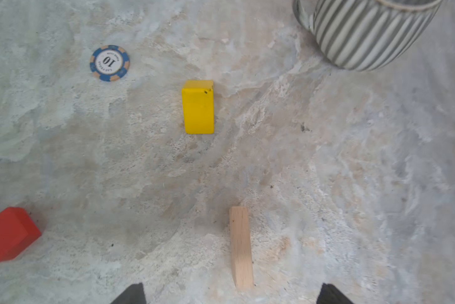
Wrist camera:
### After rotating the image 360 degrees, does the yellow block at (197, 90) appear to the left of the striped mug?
Yes.

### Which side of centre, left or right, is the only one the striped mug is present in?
Right.

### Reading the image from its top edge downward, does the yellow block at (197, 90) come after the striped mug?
Yes.

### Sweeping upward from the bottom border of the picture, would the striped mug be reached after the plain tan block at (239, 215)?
Yes.

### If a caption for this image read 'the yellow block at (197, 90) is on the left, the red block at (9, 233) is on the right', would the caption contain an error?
Yes.

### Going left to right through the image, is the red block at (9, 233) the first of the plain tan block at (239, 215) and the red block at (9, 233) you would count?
Yes.

